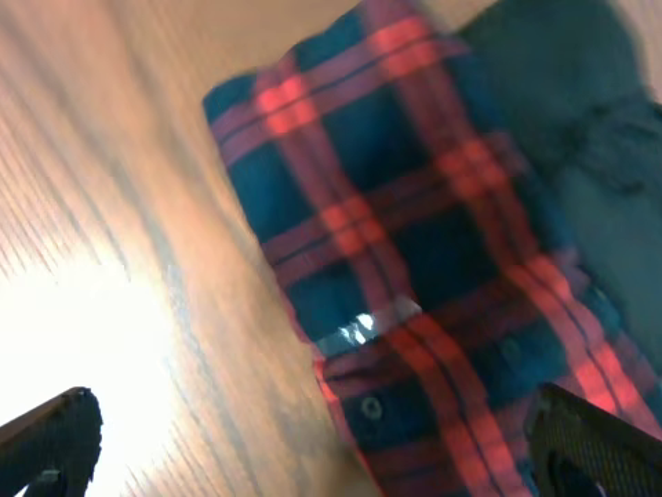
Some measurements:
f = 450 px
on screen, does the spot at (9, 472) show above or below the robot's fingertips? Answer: below
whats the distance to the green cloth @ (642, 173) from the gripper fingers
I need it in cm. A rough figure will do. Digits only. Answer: 35
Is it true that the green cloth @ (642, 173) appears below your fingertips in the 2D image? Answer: no
